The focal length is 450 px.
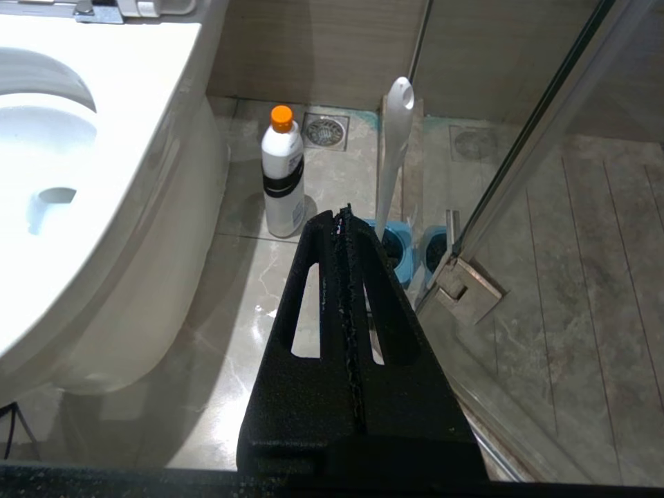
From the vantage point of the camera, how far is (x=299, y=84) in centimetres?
95.1

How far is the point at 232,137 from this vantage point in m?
0.94

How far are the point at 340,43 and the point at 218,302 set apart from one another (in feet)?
1.78

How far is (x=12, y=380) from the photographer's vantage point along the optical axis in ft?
1.08

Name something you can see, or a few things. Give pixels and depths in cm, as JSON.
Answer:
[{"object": "toilet brush", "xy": [394, 149], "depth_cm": 45.3}]

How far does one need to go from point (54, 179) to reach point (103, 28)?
0.22 meters

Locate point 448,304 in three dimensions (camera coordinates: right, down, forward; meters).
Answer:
(0.126, 0.061, 0.502)

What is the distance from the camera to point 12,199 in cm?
55.5

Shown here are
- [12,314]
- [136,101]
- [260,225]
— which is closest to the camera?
[12,314]

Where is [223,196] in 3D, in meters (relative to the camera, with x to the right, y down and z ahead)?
(-0.219, -0.105, 0.865)

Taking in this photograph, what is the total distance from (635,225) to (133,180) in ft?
1.26

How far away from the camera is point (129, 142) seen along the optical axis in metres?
0.41

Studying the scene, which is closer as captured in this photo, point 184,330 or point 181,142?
point 181,142

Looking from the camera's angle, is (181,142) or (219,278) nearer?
(181,142)

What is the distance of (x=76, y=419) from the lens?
2.154 feet

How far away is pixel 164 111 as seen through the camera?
0.43 meters

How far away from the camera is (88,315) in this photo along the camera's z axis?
1.249ft

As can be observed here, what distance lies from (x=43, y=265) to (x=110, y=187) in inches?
3.46
